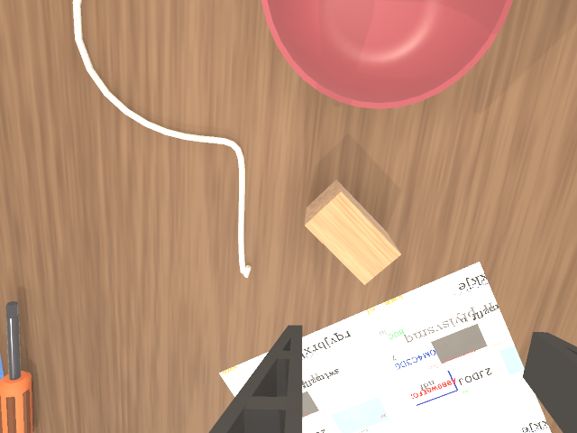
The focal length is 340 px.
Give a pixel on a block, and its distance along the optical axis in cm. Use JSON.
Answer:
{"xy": [350, 233], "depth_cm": 18.7}

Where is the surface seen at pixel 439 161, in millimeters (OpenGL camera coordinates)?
(96, 35, -213)

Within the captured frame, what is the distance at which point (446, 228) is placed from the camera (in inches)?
8.83

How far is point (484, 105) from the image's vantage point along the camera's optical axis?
0.665 feet

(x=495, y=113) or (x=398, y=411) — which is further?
(x=398, y=411)

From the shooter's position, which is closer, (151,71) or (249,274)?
(151,71)

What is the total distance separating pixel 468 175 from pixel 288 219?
12.0 cm

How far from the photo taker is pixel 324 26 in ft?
0.640

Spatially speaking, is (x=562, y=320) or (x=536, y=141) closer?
(x=536, y=141)

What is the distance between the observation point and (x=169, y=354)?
26.7 cm

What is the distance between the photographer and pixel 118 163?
0.756 ft

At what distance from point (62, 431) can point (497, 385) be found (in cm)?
35.7

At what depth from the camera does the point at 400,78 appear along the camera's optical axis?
7.45 inches

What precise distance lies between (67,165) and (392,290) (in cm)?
23.9

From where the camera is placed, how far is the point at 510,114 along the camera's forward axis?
7.98 inches

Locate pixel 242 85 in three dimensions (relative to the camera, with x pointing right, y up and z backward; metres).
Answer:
(-0.028, 0.081, -0.211)

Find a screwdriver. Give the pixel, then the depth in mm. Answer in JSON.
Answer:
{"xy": [15, 383], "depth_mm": 265}

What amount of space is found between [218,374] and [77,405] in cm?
12.5

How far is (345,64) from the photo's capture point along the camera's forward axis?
0.195 meters
